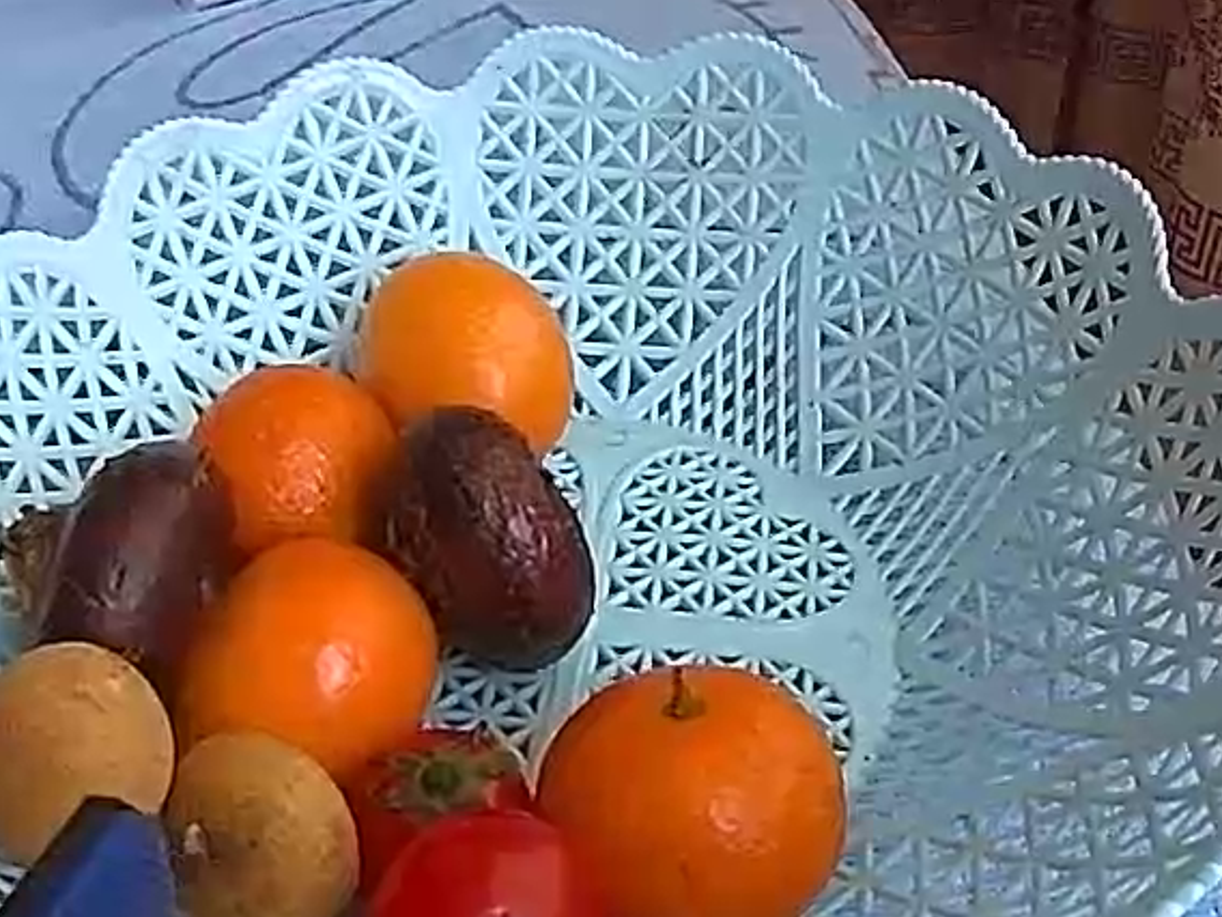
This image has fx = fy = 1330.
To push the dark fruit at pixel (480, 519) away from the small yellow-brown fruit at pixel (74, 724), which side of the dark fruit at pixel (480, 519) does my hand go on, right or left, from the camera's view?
Left
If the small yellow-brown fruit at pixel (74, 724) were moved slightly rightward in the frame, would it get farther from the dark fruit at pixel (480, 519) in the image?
No
